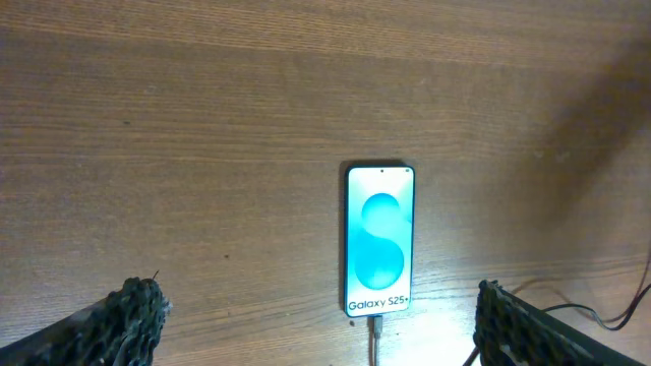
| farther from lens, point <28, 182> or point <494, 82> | Point <494, 82> |
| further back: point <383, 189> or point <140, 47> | Point <383, 189> |
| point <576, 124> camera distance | 16.4 inches |
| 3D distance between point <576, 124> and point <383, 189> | 11.2 inches |
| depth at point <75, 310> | 11.0 inches |
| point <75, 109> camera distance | 10.5 inches |
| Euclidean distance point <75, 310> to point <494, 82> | 18.7 inches |
